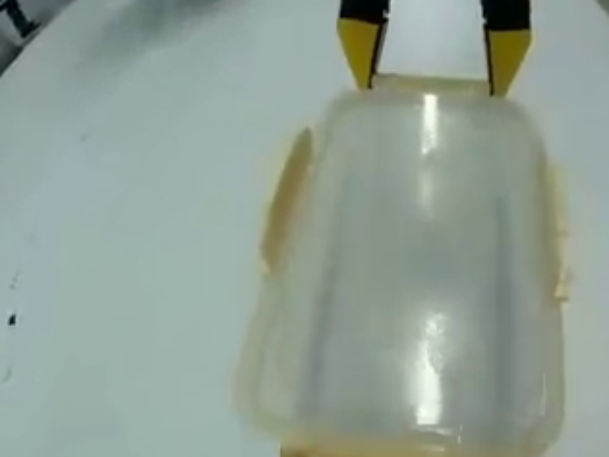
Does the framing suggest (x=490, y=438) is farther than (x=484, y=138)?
No

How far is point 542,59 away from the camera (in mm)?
324

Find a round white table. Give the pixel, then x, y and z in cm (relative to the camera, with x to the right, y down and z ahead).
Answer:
(97, 318), at (-15.4, 5.9, 26.9)

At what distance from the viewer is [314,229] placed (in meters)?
0.22

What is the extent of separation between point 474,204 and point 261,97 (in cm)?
22.7

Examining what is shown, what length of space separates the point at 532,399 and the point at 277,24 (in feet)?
1.49

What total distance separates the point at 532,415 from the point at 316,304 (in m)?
0.12

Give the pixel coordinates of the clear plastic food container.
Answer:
(410,291)

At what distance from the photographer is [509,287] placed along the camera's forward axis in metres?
0.18

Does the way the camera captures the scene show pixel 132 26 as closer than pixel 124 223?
No

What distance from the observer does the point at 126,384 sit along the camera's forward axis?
234 millimetres

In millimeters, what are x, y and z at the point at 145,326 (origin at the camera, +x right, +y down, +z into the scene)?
(-108, 61, 255)

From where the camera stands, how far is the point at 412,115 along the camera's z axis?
0.25m

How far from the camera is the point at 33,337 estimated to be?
0.908 ft

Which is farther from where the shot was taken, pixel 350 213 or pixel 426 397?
pixel 350 213

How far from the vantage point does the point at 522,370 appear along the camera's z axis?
0.16 metres

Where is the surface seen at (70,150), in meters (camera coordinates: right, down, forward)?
(-0.269, -0.095, 0.408)

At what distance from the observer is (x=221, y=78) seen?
1.306 ft

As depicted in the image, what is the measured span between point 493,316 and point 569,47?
33.3cm
